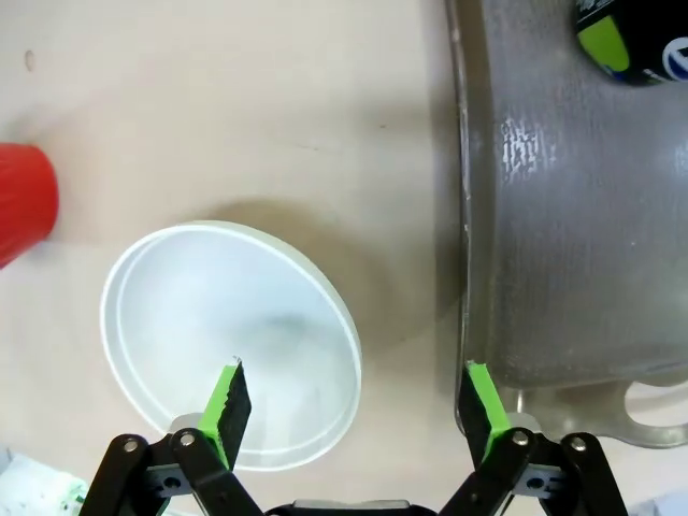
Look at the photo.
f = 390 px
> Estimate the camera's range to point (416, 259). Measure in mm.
169
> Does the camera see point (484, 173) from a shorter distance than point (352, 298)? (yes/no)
Yes
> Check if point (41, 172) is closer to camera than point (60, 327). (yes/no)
Yes
